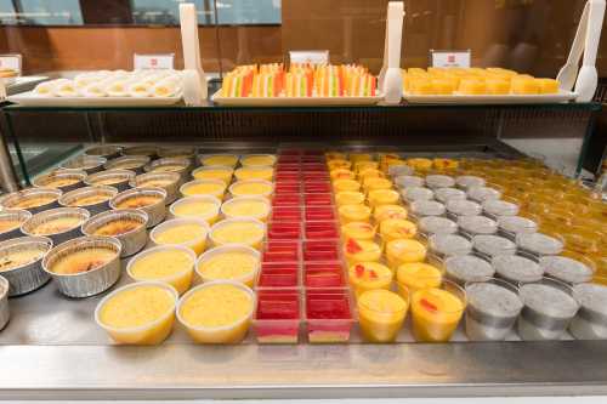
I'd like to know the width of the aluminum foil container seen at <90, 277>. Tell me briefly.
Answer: Something like 9.0 centimeters.
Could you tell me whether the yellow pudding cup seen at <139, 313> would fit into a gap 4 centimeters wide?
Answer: No.
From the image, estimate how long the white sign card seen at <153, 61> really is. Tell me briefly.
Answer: I'd say 8.4 centimeters.
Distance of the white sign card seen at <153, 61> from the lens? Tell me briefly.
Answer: About 96.4 centimeters from the camera.
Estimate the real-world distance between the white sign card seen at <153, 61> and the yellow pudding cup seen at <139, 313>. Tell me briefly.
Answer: Close to 59.9 centimeters.
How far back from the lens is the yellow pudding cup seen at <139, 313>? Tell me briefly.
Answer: 54.6 centimeters.
